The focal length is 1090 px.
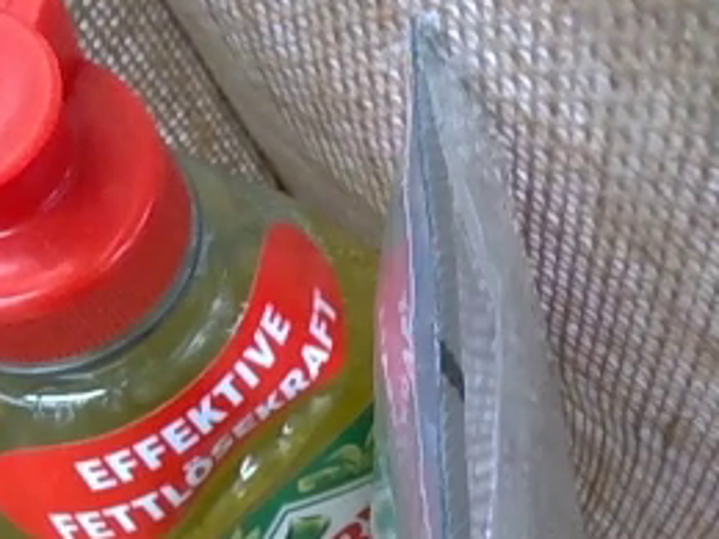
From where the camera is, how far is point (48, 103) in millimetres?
98

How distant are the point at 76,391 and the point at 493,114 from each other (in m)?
0.053

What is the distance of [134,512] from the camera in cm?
13.4

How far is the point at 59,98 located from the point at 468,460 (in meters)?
0.047

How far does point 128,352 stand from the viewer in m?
0.117

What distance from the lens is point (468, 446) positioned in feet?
0.321

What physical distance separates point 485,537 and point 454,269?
0.025 m

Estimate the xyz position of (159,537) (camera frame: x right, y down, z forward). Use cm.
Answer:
(-2.6, 3.5, 14.2)

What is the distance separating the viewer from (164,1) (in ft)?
0.514

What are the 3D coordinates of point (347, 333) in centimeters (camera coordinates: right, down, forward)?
(-0.1, 0.8, 13.7)

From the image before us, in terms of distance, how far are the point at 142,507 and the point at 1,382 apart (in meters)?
0.024

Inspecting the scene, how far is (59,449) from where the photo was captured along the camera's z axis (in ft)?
0.410

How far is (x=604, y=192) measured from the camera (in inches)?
4.01

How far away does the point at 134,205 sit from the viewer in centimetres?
10.6

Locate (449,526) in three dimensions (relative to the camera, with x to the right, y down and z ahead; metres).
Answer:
(0.008, 0.023, 0.095)

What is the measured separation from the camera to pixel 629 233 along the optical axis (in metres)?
0.102
